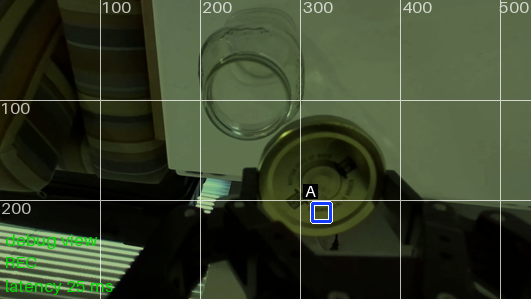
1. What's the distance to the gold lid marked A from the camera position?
~15.8 centimetres
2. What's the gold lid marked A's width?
~6.2 centimetres
